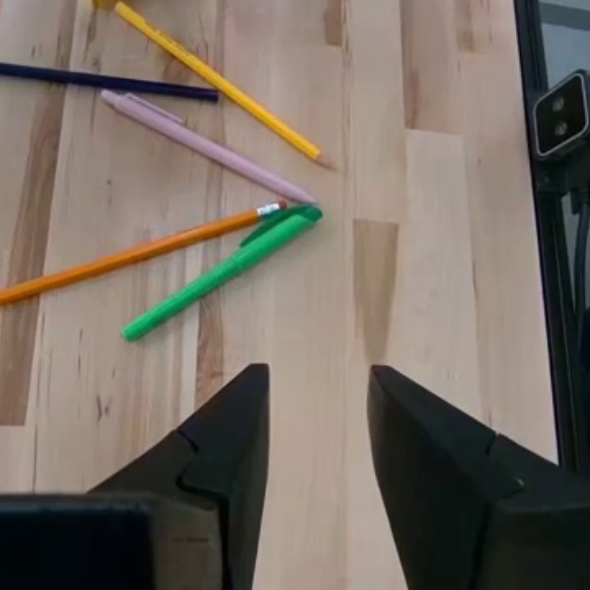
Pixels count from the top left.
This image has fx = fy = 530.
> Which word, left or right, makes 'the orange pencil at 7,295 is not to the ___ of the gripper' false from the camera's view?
left
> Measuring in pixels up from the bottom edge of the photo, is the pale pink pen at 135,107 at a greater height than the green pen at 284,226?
yes
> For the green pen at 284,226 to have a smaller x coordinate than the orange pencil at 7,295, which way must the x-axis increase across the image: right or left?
left
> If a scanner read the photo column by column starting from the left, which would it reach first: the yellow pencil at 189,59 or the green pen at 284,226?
the yellow pencil
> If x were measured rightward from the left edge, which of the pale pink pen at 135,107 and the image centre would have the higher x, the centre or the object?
the centre
